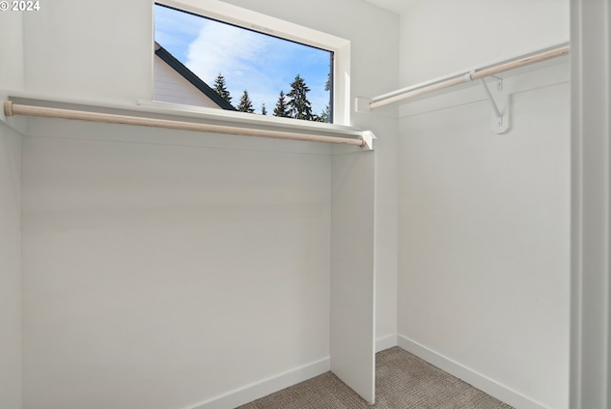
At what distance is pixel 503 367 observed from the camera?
70.5 inches

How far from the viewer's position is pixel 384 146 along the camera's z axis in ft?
7.58

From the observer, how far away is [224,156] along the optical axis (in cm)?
171

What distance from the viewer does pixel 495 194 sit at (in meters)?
1.81

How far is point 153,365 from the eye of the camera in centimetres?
156

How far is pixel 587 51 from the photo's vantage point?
1.20 feet

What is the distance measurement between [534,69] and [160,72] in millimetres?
1897

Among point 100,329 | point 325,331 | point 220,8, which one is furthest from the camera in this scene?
point 325,331

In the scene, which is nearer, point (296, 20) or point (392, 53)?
point (296, 20)

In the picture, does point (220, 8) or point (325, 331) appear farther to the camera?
point (325, 331)

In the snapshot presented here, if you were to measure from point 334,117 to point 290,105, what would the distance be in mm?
339

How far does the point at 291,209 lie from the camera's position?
6.38 ft

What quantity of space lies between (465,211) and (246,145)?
1382mm

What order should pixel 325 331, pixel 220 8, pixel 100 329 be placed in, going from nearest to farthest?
pixel 100 329 → pixel 220 8 → pixel 325 331

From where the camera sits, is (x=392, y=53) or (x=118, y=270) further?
(x=392, y=53)

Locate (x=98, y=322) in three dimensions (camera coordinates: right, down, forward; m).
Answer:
(-0.93, 0.53, 1.43)

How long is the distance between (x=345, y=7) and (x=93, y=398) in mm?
2563

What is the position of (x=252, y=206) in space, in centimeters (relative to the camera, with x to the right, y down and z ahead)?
(-30, 1, 180)

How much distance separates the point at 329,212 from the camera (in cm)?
209

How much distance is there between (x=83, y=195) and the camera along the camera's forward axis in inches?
54.6

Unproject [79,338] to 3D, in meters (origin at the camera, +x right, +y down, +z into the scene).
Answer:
(-0.99, 0.59, 1.40)

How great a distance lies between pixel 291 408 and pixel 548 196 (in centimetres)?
174

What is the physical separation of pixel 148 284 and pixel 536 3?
2387 mm
